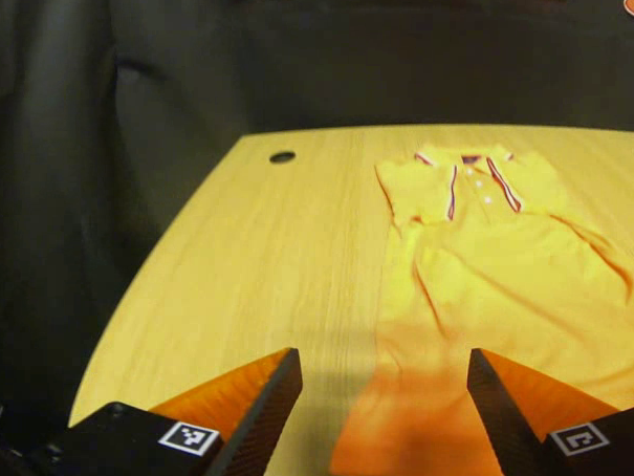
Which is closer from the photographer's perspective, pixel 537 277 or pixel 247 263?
pixel 537 277

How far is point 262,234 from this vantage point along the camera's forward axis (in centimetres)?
43.9

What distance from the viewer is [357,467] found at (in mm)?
192

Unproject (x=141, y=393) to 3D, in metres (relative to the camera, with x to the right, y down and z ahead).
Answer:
(-0.183, 0.175, 0.267)

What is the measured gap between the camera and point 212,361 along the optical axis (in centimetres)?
29.6

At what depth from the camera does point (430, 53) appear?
568 mm

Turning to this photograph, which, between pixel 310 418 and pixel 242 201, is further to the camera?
pixel 242 201

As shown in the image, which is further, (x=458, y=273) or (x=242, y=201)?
(x=242, y=201)

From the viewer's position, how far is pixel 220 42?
0.601 meters

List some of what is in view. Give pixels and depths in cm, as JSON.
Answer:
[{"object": "orange polo shirt", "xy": [519, 291], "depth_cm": 28.4}, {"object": "wooden table", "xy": [257, 269], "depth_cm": 38.5}]

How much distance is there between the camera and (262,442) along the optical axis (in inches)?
3.79

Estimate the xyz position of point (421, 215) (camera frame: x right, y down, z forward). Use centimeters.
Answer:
(13.1, -3.2, 40.4)

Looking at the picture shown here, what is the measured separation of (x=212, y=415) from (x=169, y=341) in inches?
10.28

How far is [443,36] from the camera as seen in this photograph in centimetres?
53.0

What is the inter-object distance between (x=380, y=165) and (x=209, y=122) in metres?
0.470

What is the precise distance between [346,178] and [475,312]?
1.053ft

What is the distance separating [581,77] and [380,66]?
1.587 feet

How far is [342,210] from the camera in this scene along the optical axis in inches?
17.79
